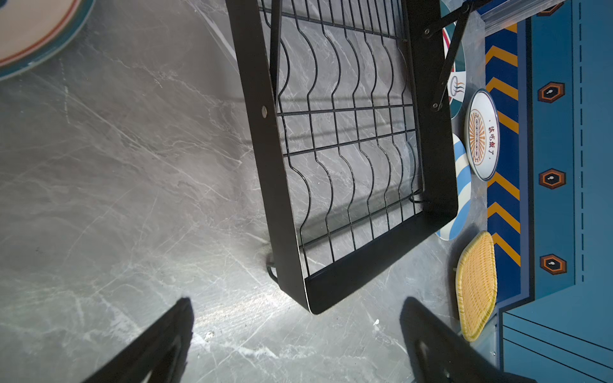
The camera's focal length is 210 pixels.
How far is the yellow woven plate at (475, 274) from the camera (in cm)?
46.0
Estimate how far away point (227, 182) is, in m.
0.205
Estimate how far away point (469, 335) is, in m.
0.462
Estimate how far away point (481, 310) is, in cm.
51.0
